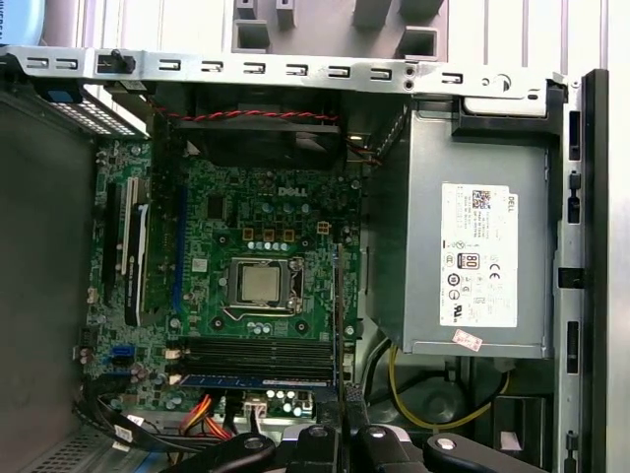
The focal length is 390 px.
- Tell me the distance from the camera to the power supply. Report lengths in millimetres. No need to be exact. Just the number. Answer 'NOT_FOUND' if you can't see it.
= 213
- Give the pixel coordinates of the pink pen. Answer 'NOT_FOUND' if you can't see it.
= NOT_FOUND
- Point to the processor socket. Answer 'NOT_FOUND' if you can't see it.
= (261, 284)
